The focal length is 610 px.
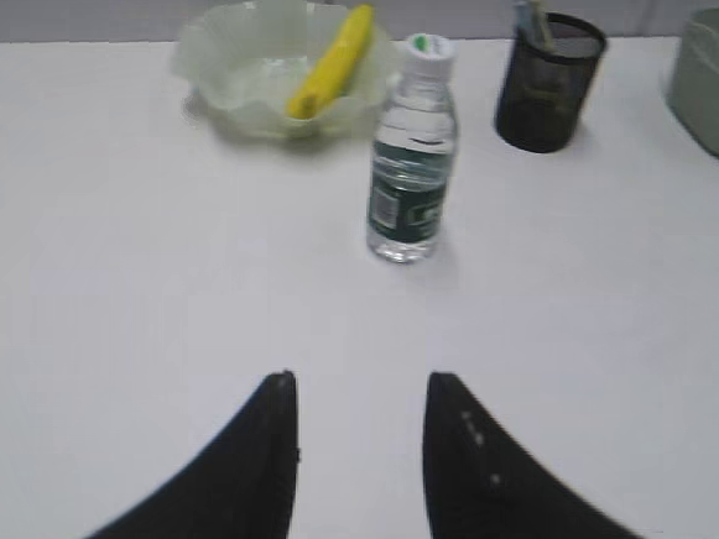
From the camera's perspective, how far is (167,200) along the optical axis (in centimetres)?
50.2

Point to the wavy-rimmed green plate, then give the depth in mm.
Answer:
(229, 55), 622 mm

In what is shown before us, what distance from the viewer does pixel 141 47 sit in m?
0.655

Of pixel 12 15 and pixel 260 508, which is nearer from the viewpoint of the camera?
pixel 260 508

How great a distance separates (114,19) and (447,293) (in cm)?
47.4

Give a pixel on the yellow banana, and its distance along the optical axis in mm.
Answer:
[333,62], 576 mm

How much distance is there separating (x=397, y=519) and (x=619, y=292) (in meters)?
0.251

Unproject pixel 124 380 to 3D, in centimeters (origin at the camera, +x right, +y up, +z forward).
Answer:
(-15.0, -7.1, 38.9)

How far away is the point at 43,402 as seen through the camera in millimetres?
375

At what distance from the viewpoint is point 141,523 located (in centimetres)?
7.0

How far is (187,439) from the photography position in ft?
1.204

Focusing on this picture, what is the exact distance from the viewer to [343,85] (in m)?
0.597

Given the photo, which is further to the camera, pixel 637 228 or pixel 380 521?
pixel 637 228

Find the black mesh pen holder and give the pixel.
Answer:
(547, 84)

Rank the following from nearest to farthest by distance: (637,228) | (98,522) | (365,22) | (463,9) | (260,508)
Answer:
(260,508) → (98,522) → (637,228) → (365,22) → (463,9)

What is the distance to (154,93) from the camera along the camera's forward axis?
601 mm

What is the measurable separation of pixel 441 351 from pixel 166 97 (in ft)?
1.243

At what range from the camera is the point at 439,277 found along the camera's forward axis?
18.53 inches

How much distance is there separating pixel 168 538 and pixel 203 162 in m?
0.501

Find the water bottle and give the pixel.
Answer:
[413,151]

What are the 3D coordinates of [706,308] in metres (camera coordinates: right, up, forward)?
(0.263, -0.029, 0.473)
